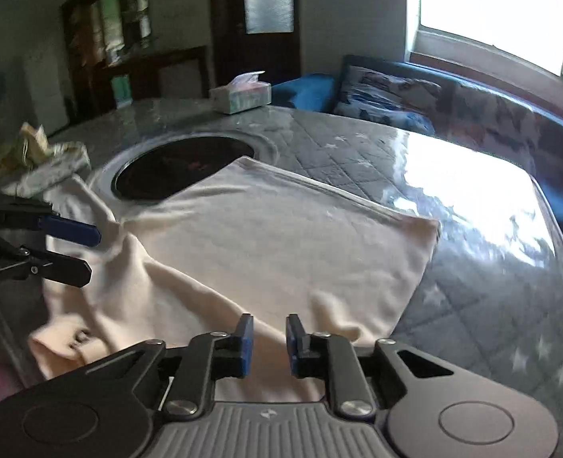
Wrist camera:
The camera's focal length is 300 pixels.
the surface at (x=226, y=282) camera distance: 21.3 cm
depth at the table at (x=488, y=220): 27.1 cm
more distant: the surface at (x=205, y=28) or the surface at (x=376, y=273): the surface at (x=205, y=28)
